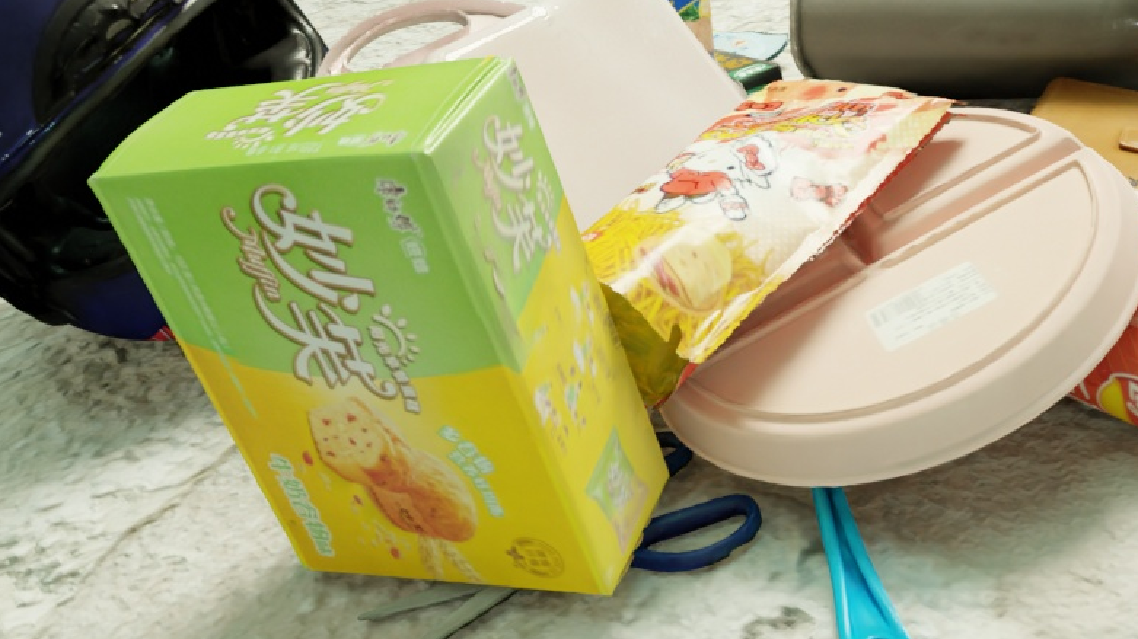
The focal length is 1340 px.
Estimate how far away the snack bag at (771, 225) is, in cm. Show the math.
Opposite edges: (640, 393), (948, 99)
Real size: about 19.3 cm
Apparent size = sqrt((948 - 640)^2 + (393 - 99)^2) = 426 px
Distance from the camera = focal length * real size / apparent size = 1340 * 19.3 / 426 = 60.7 cm
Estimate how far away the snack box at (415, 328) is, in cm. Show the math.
Opposite edges: (287, 80), (474, 584)
Real size: about 21.2 cm
Apparent size = sqrt((474 - 287)^2 + (584 - 80)^2) = 538 px
Distance from the camera = focal length * real size / apparent size = 1340 * 21.2 / 538 = 52.8 cm
